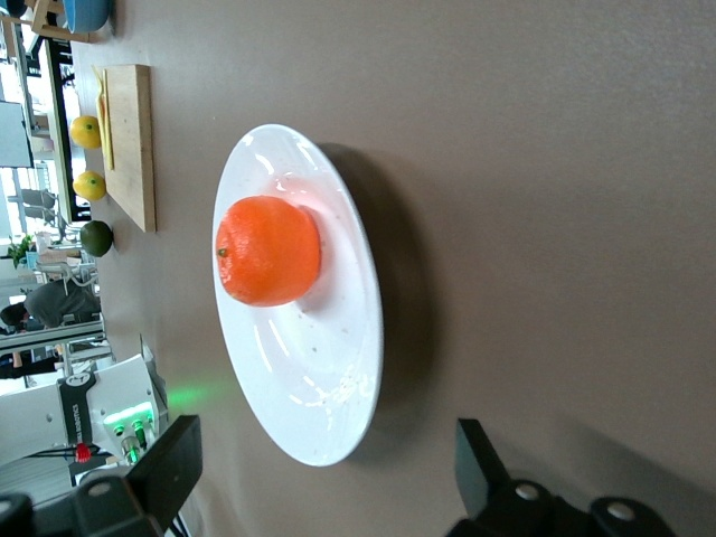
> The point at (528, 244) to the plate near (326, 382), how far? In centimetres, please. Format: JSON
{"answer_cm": 18.0}
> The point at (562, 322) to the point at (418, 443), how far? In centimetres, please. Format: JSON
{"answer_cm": 12.0}
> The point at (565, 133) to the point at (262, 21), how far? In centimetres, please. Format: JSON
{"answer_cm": 26.7}
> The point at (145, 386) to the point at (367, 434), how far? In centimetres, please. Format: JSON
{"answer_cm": 67.1}
